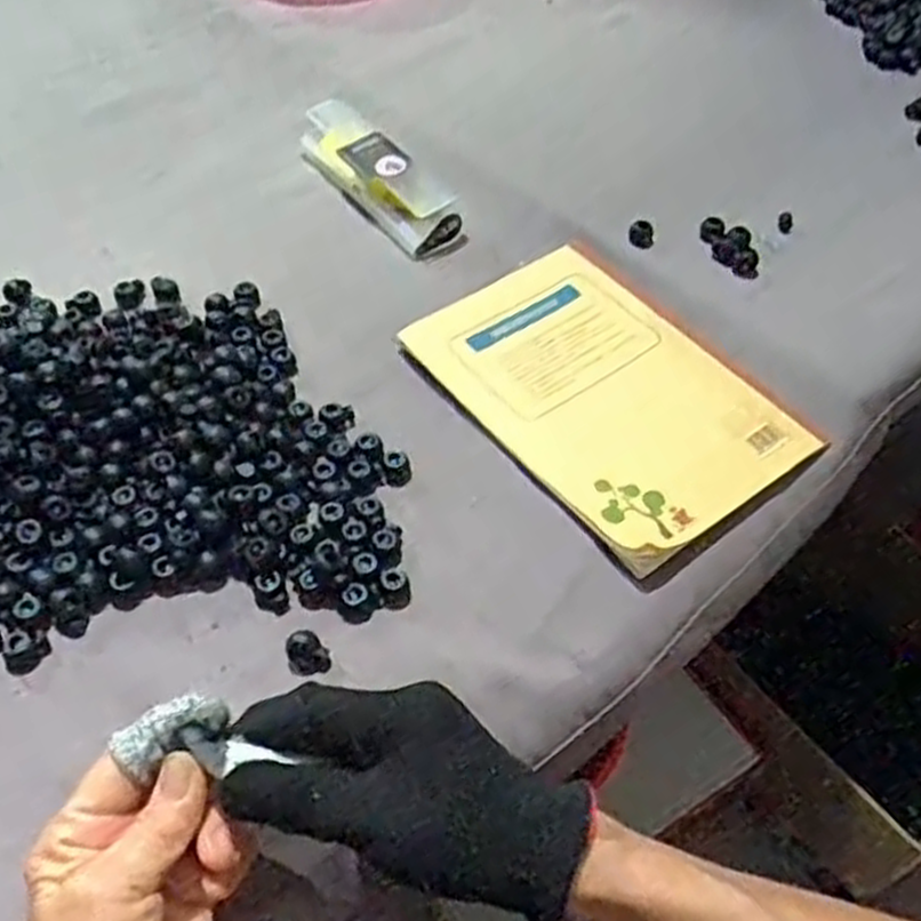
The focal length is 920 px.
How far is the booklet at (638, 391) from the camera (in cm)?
51.2
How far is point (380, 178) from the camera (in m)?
0.620
